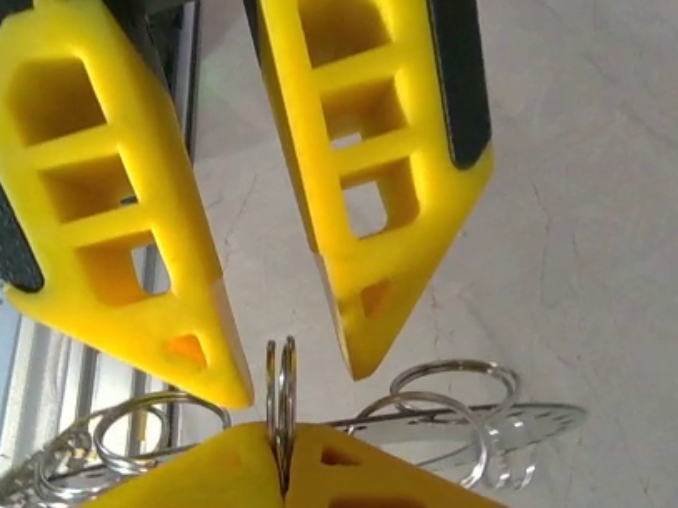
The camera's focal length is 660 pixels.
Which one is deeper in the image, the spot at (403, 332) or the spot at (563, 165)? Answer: The spot at (563, 165).
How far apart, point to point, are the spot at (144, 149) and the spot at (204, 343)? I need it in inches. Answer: 1.1in.
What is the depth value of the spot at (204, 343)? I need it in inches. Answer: 3.6in.
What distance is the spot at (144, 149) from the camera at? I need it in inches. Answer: 3.2in.
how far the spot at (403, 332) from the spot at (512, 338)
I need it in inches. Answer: 2.6in.
